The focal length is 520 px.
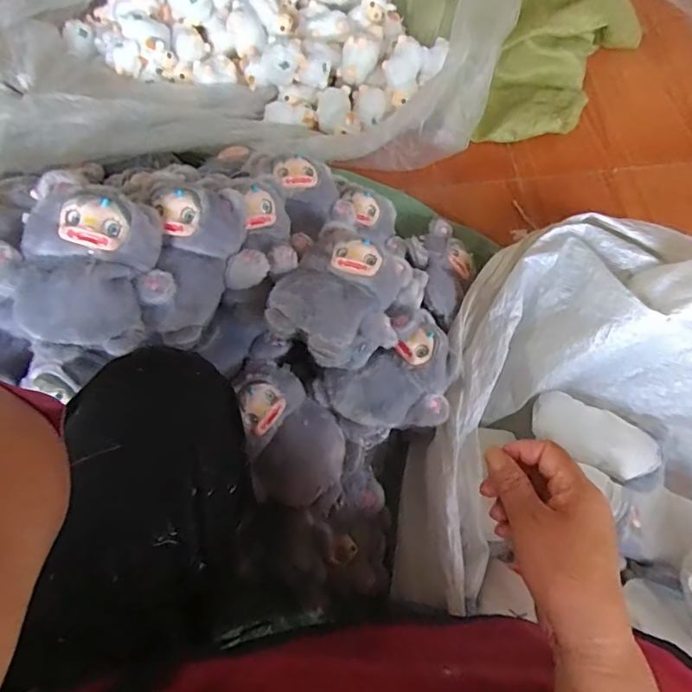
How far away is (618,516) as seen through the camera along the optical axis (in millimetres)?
619

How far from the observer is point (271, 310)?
1.866ft

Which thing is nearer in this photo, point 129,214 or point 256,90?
point 129,214

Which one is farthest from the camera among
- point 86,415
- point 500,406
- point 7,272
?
point 500,406

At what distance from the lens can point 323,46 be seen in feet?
3.15

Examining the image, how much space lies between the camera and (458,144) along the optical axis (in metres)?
0.97

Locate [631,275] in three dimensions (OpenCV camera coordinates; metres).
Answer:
(0.417, -0.103, 0.755)

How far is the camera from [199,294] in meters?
0.55

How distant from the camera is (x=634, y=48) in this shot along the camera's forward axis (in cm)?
112.4

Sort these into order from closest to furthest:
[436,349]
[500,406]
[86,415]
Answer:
[86,415]
[436,349]
[500,406]

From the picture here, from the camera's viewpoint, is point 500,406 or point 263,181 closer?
point 263,181

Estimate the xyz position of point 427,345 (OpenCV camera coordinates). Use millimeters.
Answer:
(102, -1, 647)

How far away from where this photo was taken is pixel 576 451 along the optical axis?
2.313ft

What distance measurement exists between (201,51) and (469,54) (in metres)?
0.50

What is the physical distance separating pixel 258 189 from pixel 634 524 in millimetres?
609

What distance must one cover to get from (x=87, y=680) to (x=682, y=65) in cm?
143.6

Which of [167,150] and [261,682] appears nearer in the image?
[261,682]

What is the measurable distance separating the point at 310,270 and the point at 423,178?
0.49 metres

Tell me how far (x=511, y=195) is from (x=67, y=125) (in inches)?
31.10

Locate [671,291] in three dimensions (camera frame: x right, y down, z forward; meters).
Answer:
(0.427, -0.072, 0.678)

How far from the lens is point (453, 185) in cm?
101.7

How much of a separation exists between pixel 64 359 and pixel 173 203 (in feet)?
0.64

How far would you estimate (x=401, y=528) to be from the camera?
2.283ft
